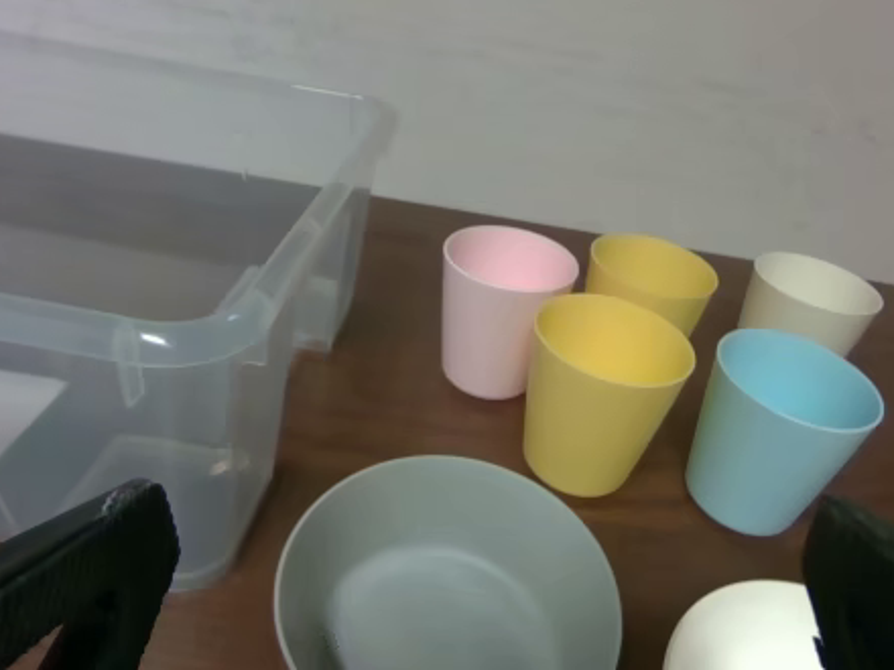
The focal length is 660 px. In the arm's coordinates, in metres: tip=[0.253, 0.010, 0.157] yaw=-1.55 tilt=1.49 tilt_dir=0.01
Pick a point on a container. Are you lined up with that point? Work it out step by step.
Container: at (104, 202)
Going straight down, the gripper lands: below the picture
Gap right in the picture ≈ -0.245 m
Gap up in the picture ≈ 0.348 m
Picture right, in the arm's axes = (cos(yaw), sin(yaw)) = (cos(-1.55), sin(-1.55)) = (0.021, -1.000)
Picture up, in the arm's axes = (-sin(yaw), cos(yaw)) = (1.000, 0.021)
Move = gap right × picture right + gap up × picture up = -0.245 × (0.021, -1.000) + 0.348 × (1.000, 0.021) = (0.343, 0.252) m
New position = tip + move = (0.253, 0.010) + (0.343, 0.252) = (0.596, 0.262) m
Length of the move = √(0.343² + 0.252²) = 0.426 m
Lined up (within 0.02 m)? 0.426 ≥ 0.02, so no
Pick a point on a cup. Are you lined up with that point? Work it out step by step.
Cup: at (614, 354)
Going straight down, the gripper lands: below the picture
Gap right in the picture ≈ 0.081 m
Gap up in the picture ≈ 0.220 m
Picture right, in the arm's axes = (cos(yaw), sin(yaw)) = (cos(-1.55), sin(-1.55)) = (0.021, -1.000)
Picture up, in the arm's axes = (-sin(yaw), cos(yaw)) = (1.000, 0.021)
Move = gap right × picture right + gap up × picture up = 0.081 × (0.021, -1.000) + 0.220 × (1.000, 0.021) = (0.222, -0.076) m
New position = tip + move = (0.253, 0.010) + (0.222, -0.076) = (0.475, -0.066) m
Length of the move = √(0.222² + (-0.076)²) = 0.235 m
Lined up (within 0.02 m)? 0.235 ≥ 0.02, so no
